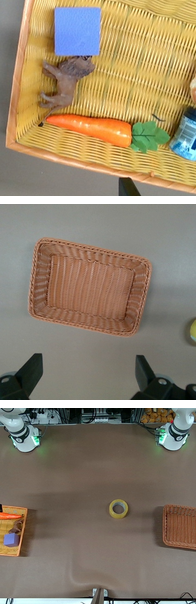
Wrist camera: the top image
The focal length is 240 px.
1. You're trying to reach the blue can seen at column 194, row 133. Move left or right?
right
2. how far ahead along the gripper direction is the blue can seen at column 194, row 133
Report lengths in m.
0.196
